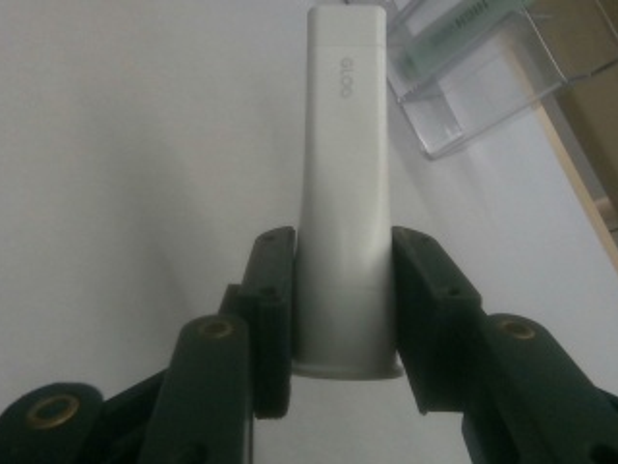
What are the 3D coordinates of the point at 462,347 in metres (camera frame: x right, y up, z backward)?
(0.024, -0.018, -0.066)

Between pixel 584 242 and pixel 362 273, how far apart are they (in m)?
0.369

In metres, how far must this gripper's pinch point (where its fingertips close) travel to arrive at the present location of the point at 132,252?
0.076

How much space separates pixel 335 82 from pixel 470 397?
0.062m

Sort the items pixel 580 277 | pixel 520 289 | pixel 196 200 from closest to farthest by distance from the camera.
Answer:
pixel 196 200
pixel 520 289
pixel 580 277

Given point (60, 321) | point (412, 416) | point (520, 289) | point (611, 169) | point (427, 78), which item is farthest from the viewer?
point (611, 169)

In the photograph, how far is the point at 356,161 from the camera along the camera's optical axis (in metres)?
0.081

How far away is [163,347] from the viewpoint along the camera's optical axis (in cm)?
14.0

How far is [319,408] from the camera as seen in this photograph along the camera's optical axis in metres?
0.165

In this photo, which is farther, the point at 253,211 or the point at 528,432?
the point at 253,211

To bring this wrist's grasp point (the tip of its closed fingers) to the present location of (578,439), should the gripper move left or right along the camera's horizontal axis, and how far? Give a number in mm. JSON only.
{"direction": "right", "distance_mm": 21}

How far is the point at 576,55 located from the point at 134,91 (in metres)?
0.239

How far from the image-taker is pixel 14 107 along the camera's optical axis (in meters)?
0.138

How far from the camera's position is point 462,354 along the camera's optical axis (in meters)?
0.066

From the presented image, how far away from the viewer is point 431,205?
254mm

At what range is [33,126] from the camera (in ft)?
0.457

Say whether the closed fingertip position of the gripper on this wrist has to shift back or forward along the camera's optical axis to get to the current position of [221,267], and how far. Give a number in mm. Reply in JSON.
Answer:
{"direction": "forward", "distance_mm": 49}

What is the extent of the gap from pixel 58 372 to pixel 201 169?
0.088 meters

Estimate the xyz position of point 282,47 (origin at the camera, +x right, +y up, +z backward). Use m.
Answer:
(-0.014, 0.099, -0.224)

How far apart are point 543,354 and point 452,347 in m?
0.013

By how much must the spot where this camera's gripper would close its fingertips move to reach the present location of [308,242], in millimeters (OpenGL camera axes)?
(-8, 5, 33)

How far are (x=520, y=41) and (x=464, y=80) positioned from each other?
3.3 cm

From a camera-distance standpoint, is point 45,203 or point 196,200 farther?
point 196,200

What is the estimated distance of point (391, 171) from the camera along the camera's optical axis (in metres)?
0.242

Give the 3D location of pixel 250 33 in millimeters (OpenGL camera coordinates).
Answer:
(-30, 101, -213)

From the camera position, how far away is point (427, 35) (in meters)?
0.240

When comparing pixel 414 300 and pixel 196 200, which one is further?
pixel 196 200
